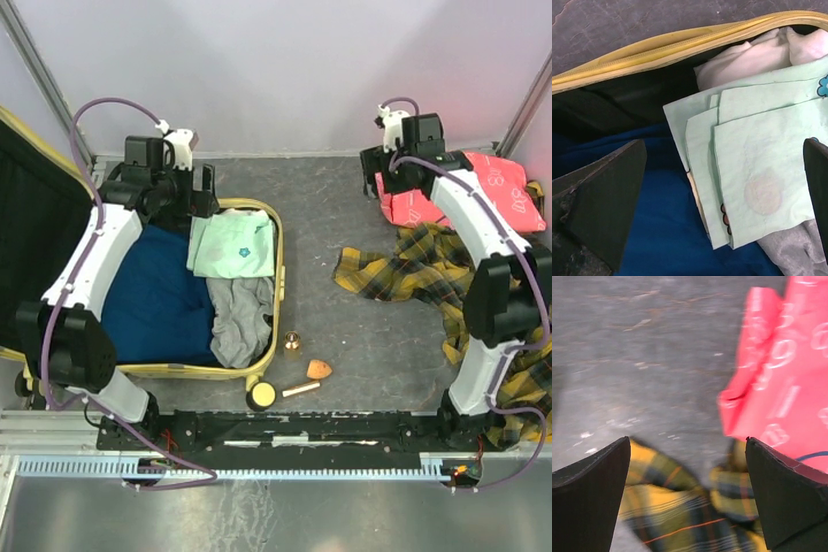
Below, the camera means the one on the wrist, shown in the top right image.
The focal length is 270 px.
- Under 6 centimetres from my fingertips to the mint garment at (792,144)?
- No.
